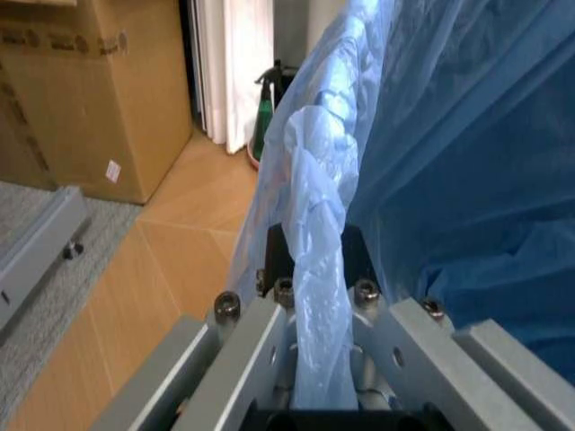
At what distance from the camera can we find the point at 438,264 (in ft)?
0.809

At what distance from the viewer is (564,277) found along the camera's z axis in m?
0.184

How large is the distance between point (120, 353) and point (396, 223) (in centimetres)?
52.4

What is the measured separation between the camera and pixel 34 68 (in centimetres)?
63.6

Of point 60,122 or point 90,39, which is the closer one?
point 90,39

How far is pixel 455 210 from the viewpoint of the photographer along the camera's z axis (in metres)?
0.222

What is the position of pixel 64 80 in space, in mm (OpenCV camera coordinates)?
(-489, -227, 642)

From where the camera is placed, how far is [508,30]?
0.153m

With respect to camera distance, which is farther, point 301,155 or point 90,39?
point 90,39

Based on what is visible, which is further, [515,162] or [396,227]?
[396,227]

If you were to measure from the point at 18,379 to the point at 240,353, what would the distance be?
2.106 ft

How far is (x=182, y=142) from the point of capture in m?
0.964

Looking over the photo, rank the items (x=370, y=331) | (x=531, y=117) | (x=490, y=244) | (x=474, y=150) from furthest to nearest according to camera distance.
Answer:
(x=490, y=244), (x=474, y=150), (x=531, y=117), (x=370, y=331)

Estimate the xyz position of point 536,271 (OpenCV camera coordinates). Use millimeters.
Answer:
(171, 28, 196)

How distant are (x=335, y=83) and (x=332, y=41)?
0.025m

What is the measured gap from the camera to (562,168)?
6.83 inches

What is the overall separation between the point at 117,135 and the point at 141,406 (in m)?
0.756

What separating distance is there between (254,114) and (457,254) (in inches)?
32.15

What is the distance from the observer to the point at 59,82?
64.5cm

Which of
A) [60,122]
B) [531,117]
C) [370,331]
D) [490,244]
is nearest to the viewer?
[370,331]

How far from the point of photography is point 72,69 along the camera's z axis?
2.062ft

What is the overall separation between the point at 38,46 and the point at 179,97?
0.351 meters

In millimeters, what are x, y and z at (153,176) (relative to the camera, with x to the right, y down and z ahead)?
(-368, -84, 813)
